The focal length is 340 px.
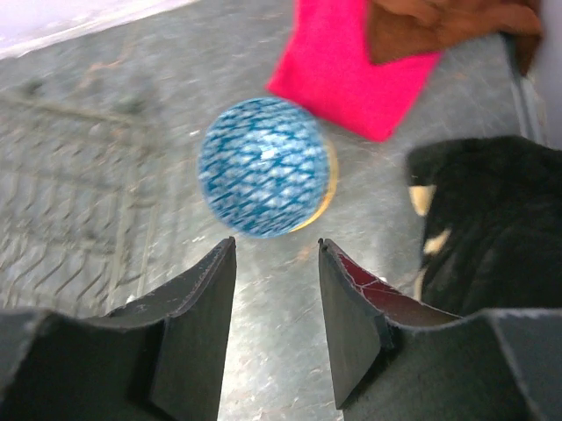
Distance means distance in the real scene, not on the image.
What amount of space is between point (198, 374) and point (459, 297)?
230 millimetres

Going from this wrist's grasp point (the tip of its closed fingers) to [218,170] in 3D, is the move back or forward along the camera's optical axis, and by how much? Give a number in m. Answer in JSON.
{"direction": "forward", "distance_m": 0.129}

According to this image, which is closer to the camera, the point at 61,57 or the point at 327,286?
the point at 327,286

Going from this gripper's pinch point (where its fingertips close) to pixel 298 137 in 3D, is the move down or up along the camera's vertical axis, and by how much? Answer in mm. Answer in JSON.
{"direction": "up", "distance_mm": 75}

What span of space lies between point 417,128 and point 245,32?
0.777 feet

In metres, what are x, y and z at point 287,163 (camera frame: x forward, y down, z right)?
(0.264, -0.037, 0.005)

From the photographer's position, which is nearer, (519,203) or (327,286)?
(327,286)

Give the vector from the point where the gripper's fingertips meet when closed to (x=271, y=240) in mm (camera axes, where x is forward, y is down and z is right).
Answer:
(265, 18, -9)

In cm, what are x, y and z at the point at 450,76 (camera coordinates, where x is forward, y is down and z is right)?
(38.8, -15.4, 19.4)

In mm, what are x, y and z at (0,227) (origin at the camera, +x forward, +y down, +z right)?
(460, 22, -380)

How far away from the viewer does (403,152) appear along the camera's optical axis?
0.40 meters

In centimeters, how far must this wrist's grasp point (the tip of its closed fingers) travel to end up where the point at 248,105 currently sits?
17.0

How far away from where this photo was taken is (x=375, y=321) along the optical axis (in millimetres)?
65

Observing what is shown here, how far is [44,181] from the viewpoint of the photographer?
1.481 feet

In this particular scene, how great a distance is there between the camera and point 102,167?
1.443ft

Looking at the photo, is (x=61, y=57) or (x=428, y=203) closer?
(x=428, y=203)

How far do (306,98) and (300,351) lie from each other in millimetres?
298

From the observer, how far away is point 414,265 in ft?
1.29

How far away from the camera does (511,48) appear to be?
384 millimetres

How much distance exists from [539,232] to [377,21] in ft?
0.88

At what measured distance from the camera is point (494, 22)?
0.34 metres

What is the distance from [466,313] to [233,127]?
0.22m

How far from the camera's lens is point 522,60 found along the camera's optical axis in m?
0.39

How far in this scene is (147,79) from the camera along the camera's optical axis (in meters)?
0.43

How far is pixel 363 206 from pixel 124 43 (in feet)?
1.20

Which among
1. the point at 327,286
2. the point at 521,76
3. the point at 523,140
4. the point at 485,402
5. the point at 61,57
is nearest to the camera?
the point at 485,402

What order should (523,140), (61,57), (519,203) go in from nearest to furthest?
(519,203) → (523,140) → (61,57)
